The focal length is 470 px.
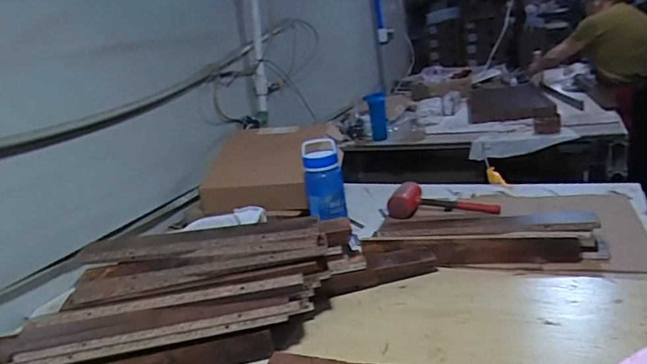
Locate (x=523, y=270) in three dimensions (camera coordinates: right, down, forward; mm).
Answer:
(433, 192, 1014)

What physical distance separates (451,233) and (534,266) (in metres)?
0.19

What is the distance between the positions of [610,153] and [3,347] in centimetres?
217.6

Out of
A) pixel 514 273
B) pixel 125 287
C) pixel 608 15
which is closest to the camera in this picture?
pixel 125 287

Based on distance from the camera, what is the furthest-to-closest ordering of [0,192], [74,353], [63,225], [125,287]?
1. [63,225]
2. [0,192]
3. [125,287]
4. [74,353]

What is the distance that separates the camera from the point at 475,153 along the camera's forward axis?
2204mm

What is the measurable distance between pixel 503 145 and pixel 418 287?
1.29 m

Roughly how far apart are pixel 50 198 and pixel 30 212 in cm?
7.0

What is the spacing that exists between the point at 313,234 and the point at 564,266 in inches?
21.87

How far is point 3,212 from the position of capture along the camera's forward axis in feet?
4.06

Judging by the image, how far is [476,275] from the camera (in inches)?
40.27

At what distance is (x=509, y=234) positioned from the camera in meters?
1.04

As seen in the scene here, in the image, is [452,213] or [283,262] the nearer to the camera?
[283,262]

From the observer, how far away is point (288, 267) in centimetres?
89.3

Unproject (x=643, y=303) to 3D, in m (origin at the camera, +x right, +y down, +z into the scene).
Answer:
(0.564, 0.215, 0.827)

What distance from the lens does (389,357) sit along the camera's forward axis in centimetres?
82.0

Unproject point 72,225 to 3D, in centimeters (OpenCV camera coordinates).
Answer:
(-74.9, 13.1, 140.2)

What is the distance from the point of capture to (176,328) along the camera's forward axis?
816 mm

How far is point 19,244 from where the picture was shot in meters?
1.26

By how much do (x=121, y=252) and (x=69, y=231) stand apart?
0.58 meters

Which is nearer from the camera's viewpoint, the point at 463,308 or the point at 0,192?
the point at 463,308

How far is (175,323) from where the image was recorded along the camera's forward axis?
0.82 metres

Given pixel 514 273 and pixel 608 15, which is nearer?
pixel 514 273
